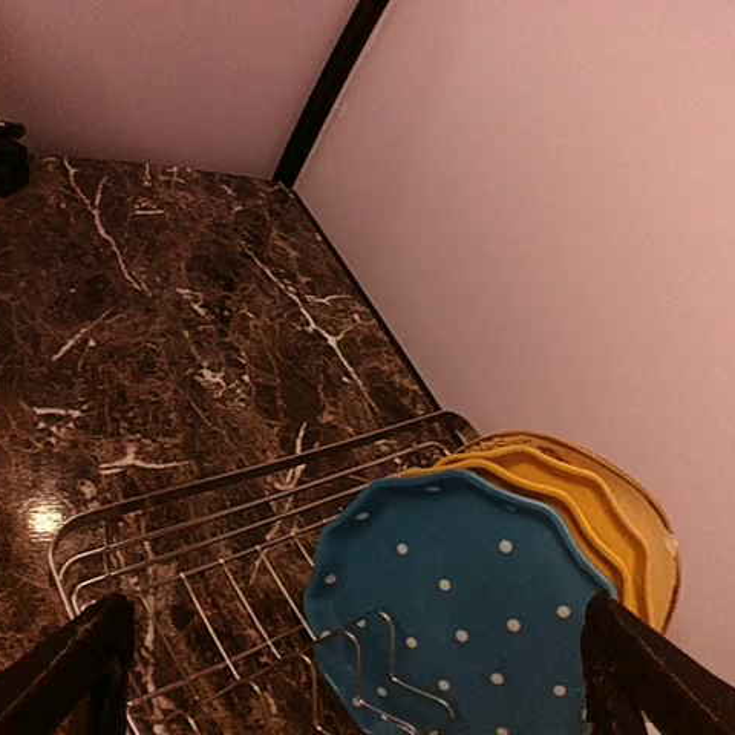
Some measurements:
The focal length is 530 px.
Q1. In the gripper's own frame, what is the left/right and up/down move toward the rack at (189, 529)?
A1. Left 12.2 centimetres, down 16.7 centimetres

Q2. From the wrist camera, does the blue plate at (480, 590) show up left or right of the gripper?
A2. Right

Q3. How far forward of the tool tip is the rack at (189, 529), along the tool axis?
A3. 20.5 centimetres

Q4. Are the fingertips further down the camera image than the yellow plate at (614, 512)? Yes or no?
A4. Yes

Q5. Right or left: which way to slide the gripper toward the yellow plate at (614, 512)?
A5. Right

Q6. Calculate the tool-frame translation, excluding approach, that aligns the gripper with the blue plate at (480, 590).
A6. Right 6.5 centimetres, down 13.3 centimetres

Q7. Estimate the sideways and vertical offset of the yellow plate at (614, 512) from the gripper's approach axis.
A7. Right 14.5 centimetres, down 10.0 centimetres

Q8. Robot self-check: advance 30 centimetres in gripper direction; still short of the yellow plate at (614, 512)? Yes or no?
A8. No

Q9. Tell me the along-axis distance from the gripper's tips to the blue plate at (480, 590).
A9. 12.3 centimetres

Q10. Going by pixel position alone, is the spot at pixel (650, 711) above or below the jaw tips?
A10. Below

